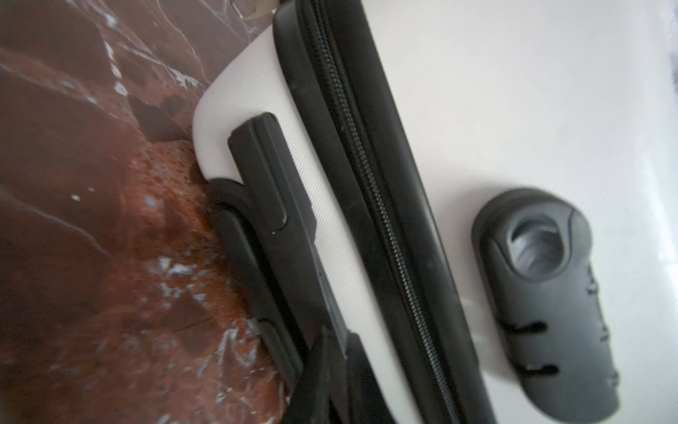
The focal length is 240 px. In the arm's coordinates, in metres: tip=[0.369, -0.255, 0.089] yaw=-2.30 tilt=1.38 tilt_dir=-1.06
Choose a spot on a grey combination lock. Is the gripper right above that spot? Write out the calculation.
Grey combination lock: pixel (543, 305)
Spot straight below the gripper: (205, 370)
Error right in the image ~ 0.009 m
Error up in the image ~ 0.004 m
Image right, in the arm's axes = (cos(yaw), sin(yaw)) = (cos(-2.30), sin(-2.30)) = (-0.666, -0.746)
Image up, in the arm's axes = (-sin(yaw), cos(yaw)) = (0.746, -0.666)
Move = error right * image right + error up * image up = 0.009 * (-0.666, -0.746) + 0.004 * (0.746, -0.666) = (-0.003, -0.009) m
New position = tip + move = (0.369, -0.255) + (-0.003, -0.009) = (0.366, -0.264) m
Distance to move = sqrt((-0.003)**2 + (-0.009)**2) = 0.009 m
Lined up (within 0.02 m)? 0.009 < 0.02, so yes
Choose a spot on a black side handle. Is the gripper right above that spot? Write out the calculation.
Black side handle: pixel (263, 220)
Spot straight below the gripper: (205, 370)
Error right in the image ~ -0.037 m, after correcting for the viewing angle (in raw pixels, the point is right of the landing spot)
Error up in the image ~ 0.041 m
Image right, in the arm's axes = (cos(yaw), sin(yaw)) = (cos(-2.30), sin(-2.30)) = (-0.666, -0.746)
Image up, in the arm's axes = (-sin(yaw), cos(yaw)) = (0.746, -0.666)
Move = error right * image right + error up * image up = -0.037 * (-0.666, -0.746) + 0.041 * (0.746, -0.666) = (0.055, 0.000) m
New position = tip + move = (0.369, -0.255) + (0.055, 0.000) = (0.424, -0.255) m
Distance to move = sqrt(0.055**2 + 0.000**2) = 0.055 m
Lined up (within 0.02 m)? 0.055 >= 0.02, so no
